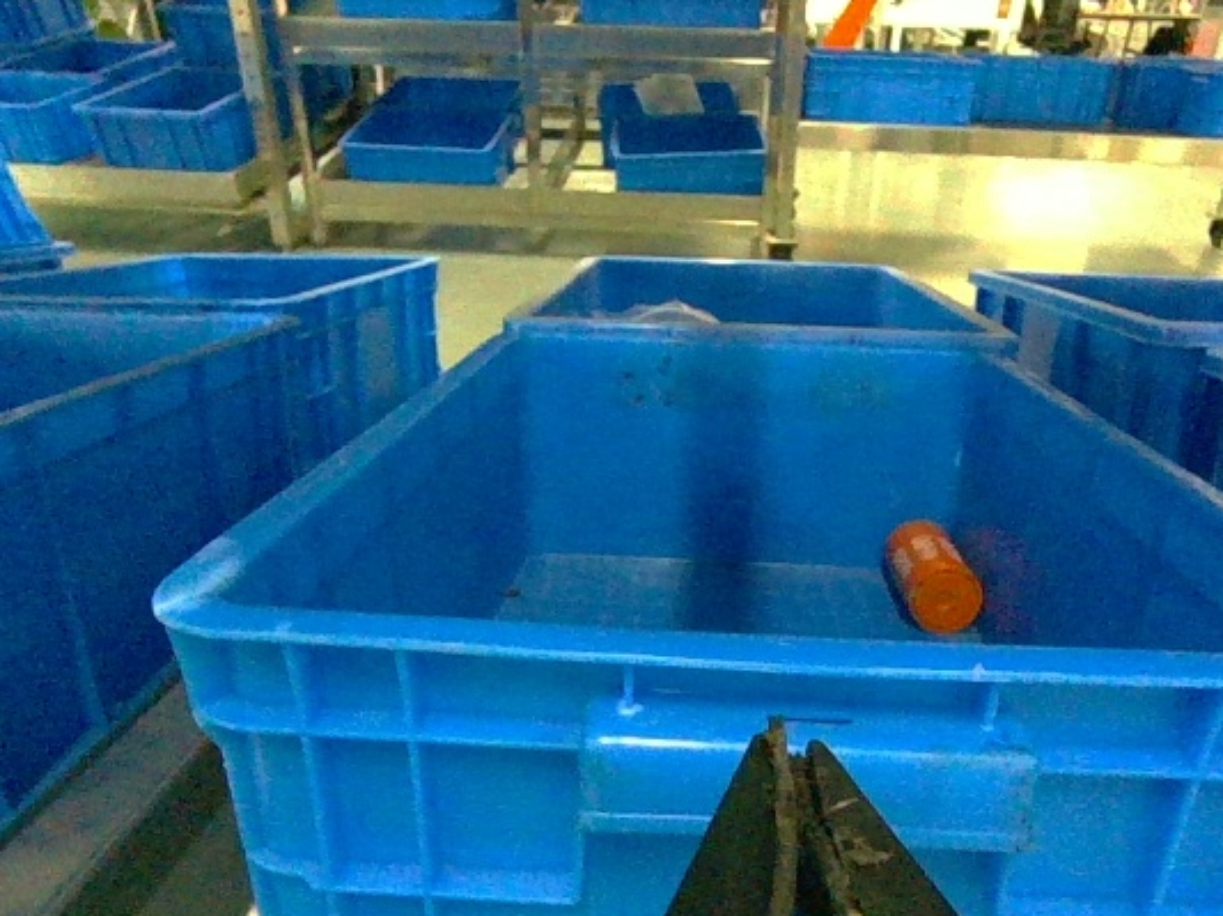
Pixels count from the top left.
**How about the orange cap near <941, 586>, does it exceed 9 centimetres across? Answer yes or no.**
No.

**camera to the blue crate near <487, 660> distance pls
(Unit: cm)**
Approximately 21.2 centimetres.

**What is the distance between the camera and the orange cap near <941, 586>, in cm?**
Approximately 55.4 centimetres.

